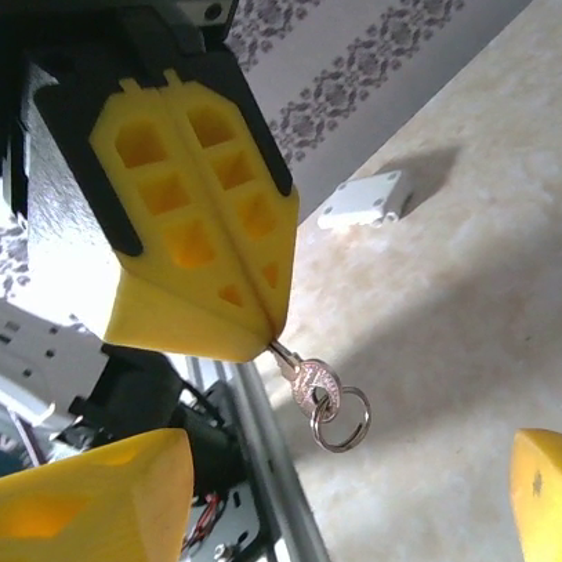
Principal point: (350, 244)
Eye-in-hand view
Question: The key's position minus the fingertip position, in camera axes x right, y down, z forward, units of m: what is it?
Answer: (-0.009, -0.002, 0.031)

